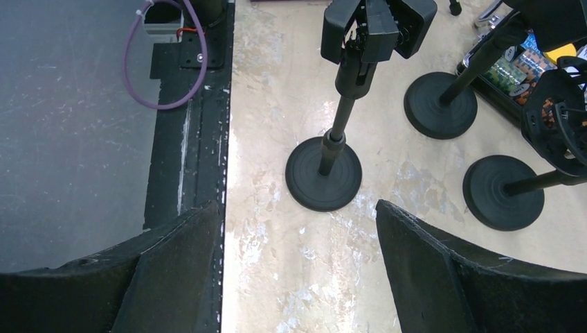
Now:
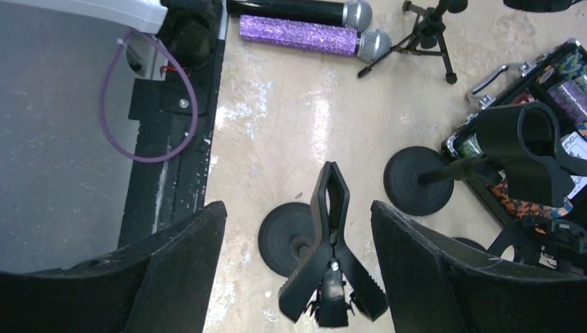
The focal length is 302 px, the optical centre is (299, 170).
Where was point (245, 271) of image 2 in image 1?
[276, 210]
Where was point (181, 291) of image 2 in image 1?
on the gripper
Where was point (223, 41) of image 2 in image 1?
[233, 4]
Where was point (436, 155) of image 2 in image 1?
[453, 77]
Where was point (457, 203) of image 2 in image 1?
[485, 124]
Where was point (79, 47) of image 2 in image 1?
[102, 23]
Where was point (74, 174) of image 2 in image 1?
[101, 133]
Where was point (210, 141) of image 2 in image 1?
[229, 91]
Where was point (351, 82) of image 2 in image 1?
hidden
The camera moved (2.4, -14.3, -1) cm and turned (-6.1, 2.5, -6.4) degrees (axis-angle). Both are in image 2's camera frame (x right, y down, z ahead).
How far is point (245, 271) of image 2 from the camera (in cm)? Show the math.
Match in image 1: (276, 210)
Lens distortion: small
Without the rotation = (276, 210) rotated by (6.1, -2.5, 6.4) degrees = (260, 174)
Shift in y = 174 - 271 = -97 px
Pixels from centre = 174 - 170 = 4 px
Depth = (focal length * move down - pixels from centre * move ahead) / shift = (302 * (-14.3) - 4 * (-1)) / (-97) = (-4318.6 - (-4)) / (-97) = -4314.6 / (-97) = 44.5 cm
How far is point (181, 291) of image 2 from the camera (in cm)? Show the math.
Match in image 1: it moves with the camera, so can't triangulate
Depth by eye ≈ 9.9 cm
